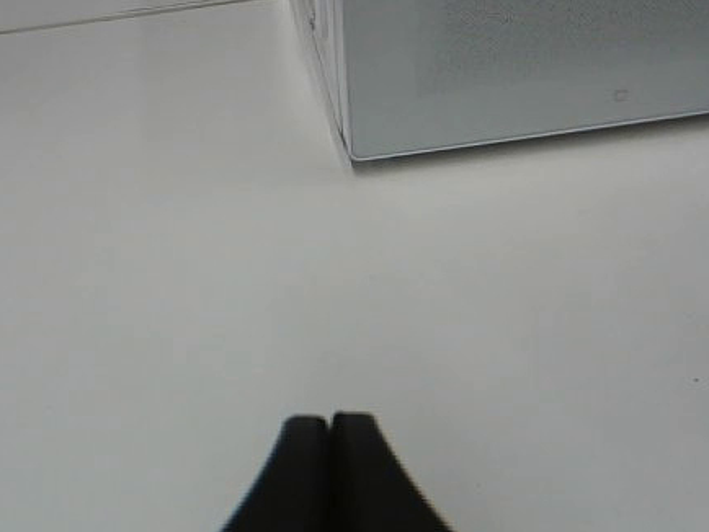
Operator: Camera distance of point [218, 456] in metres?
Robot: 0.401 m
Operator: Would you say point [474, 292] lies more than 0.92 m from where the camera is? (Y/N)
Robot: N
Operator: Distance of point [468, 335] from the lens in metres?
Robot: 0.442 m
